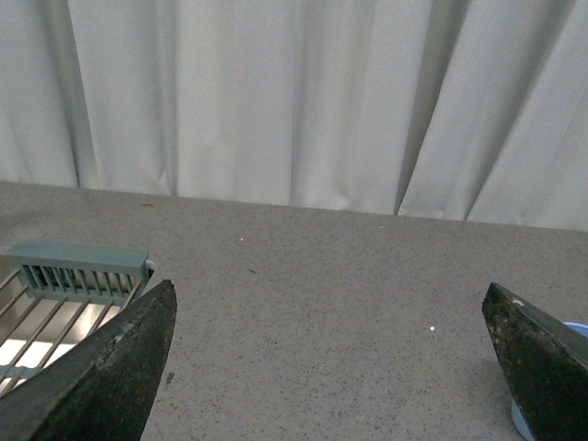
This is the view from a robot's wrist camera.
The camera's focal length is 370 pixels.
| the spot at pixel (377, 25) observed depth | 49.7 cm |
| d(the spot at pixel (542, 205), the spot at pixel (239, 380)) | 59.1 cm |
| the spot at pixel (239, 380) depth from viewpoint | 37.5 cm |
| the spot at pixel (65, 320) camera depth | 46.2 cm |
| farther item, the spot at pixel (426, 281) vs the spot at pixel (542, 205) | the spot at pixel (542, 205) |
